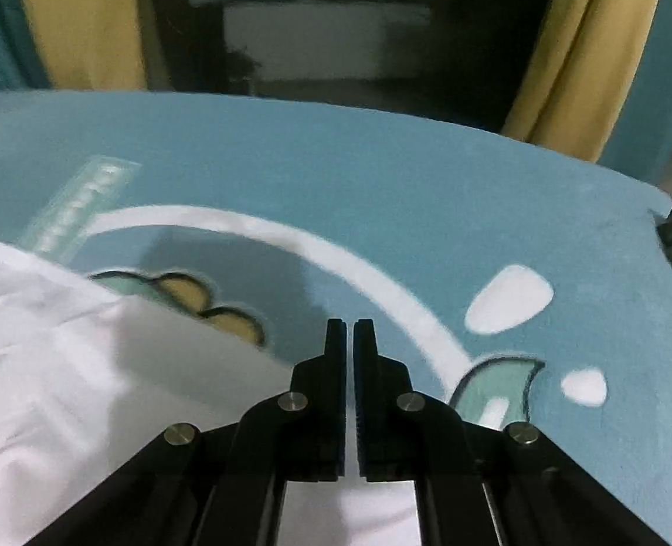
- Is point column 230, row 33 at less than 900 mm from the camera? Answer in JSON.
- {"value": true}
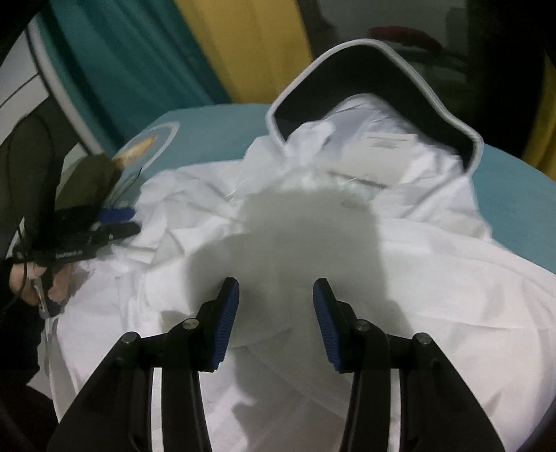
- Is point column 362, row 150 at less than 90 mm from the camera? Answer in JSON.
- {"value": false}
